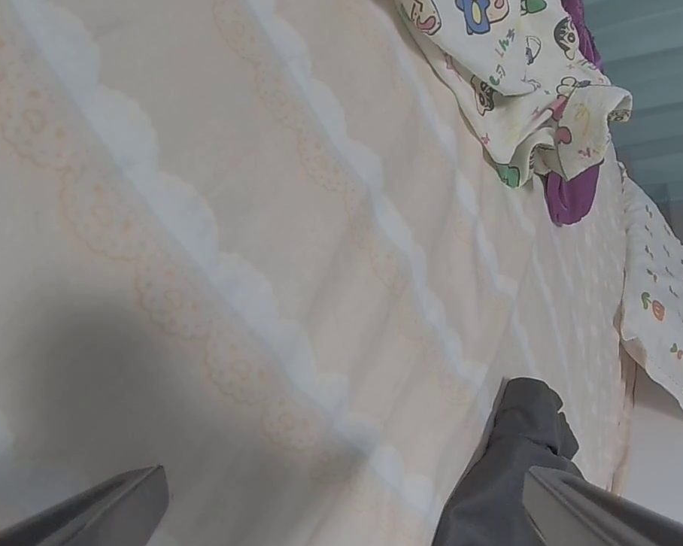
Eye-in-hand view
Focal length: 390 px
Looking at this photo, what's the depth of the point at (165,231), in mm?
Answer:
about 102mm
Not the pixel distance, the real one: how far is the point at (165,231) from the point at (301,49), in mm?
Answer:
about 94mm
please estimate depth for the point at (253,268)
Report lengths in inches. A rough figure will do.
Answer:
about 5in
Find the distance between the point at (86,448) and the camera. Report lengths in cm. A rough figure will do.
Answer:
about 8cm
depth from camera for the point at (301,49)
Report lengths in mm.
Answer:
about 144mm
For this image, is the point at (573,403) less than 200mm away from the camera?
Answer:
no
